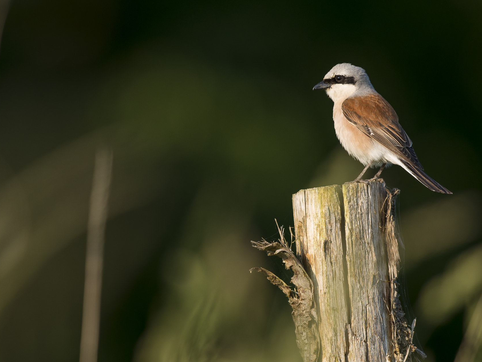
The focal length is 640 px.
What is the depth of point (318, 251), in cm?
36.8
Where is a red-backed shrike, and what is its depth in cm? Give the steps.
Location: (370, 124)
Edges: (329, 70), (442, 192)
Size in the image = √((442 − 329)² + (192 − 70)²) = 166 px
Physical size ≈ 15.0 cm
Depth = focal length × physical size ÷ size in the image = 640 × 15.0 ÷ 166 = 57.8 cm
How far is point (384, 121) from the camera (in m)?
0.570
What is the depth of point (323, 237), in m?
0.369
